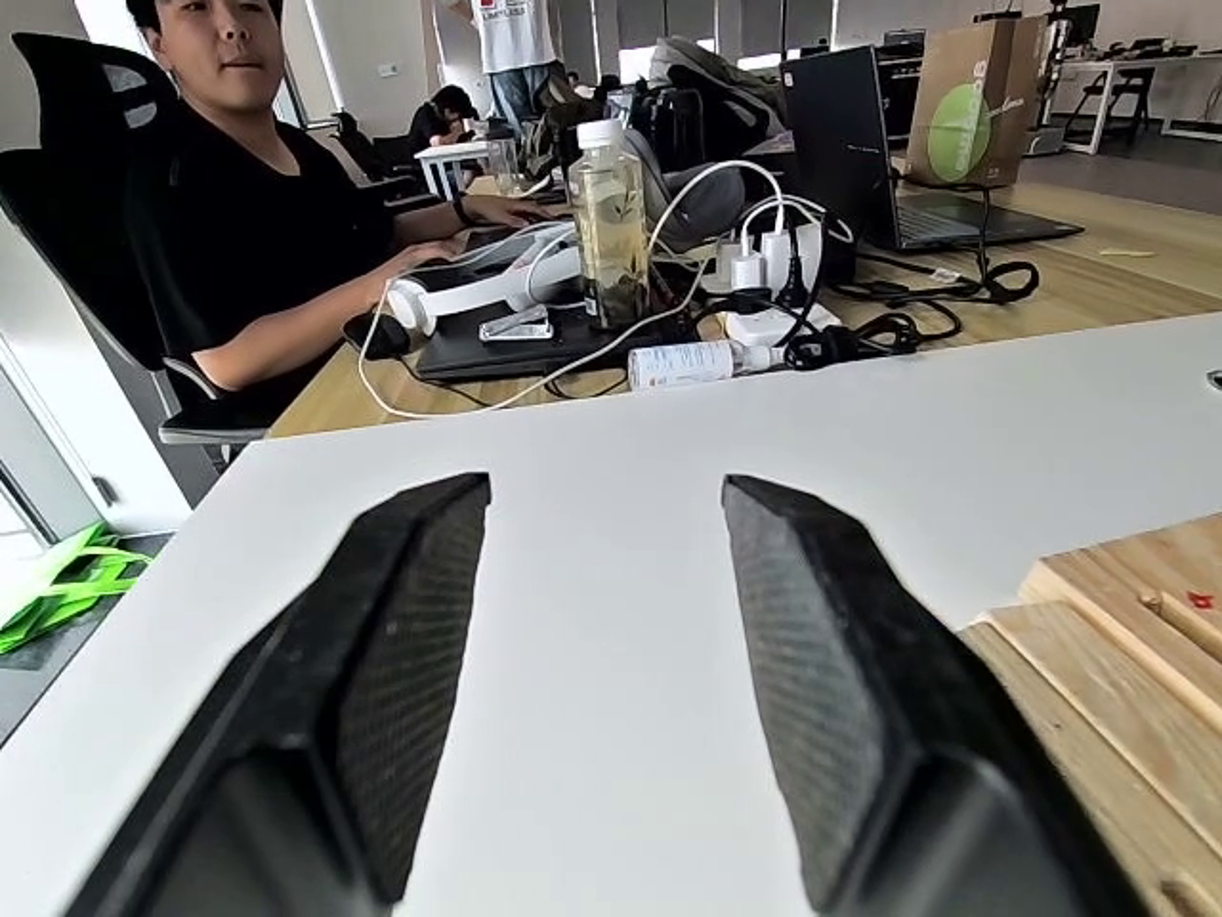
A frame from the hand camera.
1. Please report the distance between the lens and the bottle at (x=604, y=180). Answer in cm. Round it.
51 cm.
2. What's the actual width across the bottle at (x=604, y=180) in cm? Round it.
6 cm.
